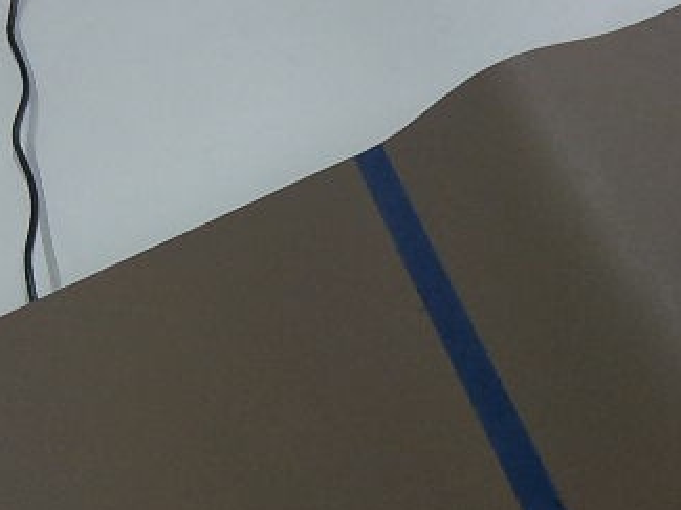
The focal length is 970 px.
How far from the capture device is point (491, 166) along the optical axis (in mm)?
305

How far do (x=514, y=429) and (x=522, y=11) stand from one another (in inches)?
10.88

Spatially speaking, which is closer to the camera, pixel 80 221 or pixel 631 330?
pixel 631 330

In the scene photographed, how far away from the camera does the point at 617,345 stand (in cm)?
26.6

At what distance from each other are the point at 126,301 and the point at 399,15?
0.809 ft

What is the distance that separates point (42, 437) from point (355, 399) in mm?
100

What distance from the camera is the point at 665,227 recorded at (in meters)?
0.281

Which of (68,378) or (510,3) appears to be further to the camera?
(510,3)

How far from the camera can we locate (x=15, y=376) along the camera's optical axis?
1.034 feet

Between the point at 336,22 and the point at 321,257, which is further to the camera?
the point at 336,22

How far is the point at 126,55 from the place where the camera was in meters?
0.535

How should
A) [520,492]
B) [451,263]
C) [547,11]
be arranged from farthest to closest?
1. [547,11]
2. [451,263]
3. [520,492]

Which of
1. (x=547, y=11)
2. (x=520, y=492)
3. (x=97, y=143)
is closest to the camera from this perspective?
(x=520, y=492)

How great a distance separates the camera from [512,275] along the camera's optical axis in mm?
285

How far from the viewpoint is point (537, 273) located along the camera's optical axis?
0.283 m

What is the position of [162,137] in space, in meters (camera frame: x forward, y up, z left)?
(0.497, 0.059, 0.090)

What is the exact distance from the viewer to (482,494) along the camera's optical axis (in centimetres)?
25.5

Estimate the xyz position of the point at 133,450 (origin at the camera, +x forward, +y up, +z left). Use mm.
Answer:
(290, -59, 62)

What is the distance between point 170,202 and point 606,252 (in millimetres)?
251

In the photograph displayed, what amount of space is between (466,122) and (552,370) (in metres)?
0.089

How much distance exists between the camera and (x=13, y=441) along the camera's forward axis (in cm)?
30.3

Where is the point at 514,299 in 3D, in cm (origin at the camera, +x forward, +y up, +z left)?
(28.1, -1.3, -5.0)

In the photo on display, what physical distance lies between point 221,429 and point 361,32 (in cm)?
27.2
